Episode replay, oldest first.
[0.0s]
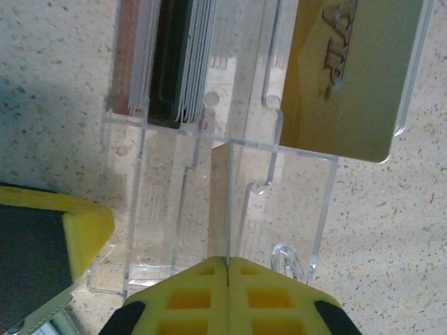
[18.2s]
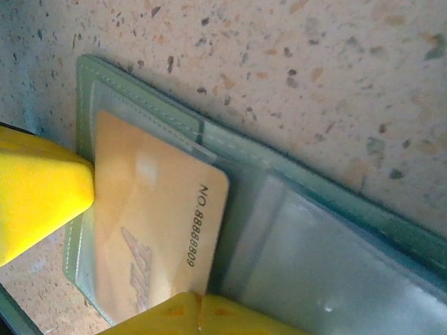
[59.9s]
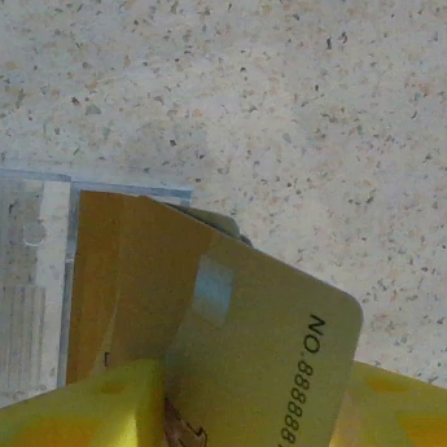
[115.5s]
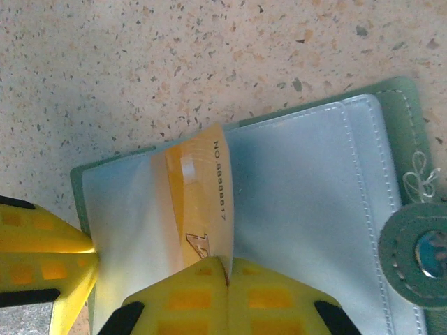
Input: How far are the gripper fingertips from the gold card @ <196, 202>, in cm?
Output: Roughly 2.7cm
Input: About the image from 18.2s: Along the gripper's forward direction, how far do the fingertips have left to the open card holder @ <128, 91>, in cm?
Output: Roughly 3.3cm
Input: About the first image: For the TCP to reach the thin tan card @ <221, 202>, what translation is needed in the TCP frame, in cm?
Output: Left: 0.2cm, up: 1.9cm and forward: 1.4cm
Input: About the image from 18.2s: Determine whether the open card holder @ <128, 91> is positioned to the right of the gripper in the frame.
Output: No
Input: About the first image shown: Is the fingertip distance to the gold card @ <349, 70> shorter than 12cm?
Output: Yes
